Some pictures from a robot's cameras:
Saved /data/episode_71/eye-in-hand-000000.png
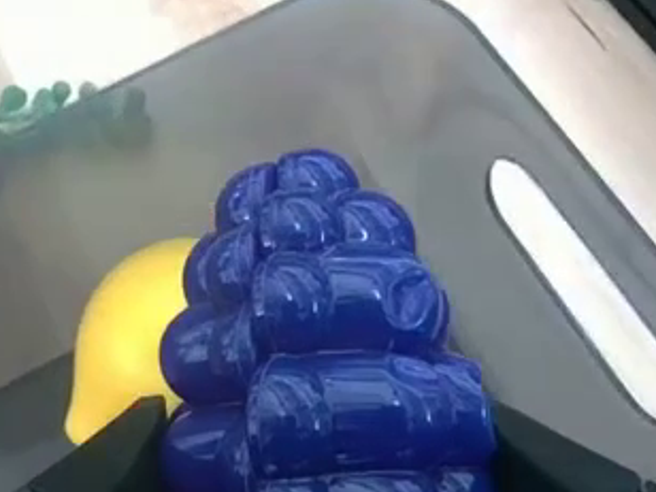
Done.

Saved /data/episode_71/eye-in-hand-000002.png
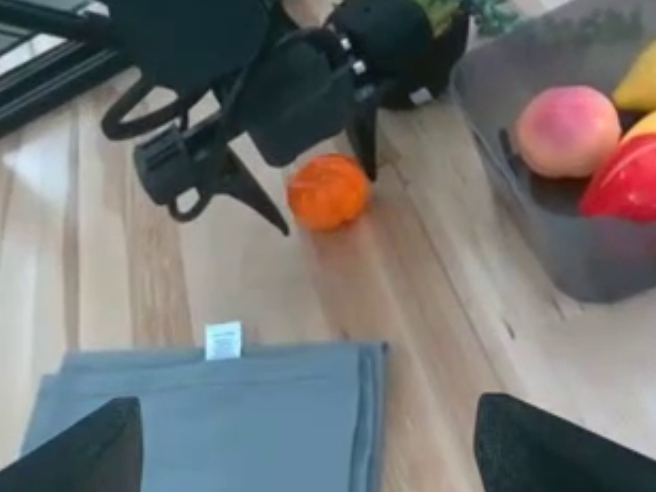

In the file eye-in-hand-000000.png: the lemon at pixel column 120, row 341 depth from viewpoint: 15 centimeters
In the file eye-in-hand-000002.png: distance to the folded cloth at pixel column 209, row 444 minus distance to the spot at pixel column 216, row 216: -13 centimeters
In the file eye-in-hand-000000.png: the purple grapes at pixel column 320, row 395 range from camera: 8 centimeters
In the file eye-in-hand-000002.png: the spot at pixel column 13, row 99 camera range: 72 centimeters
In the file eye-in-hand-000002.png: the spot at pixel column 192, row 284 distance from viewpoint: 48 centimeters
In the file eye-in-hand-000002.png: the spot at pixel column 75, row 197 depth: 59 centimeters
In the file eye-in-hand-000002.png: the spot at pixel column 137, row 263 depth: 52 centimeters
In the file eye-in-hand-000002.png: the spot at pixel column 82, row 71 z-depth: 70 centimeters
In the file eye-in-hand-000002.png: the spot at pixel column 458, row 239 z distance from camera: 43 centimeters
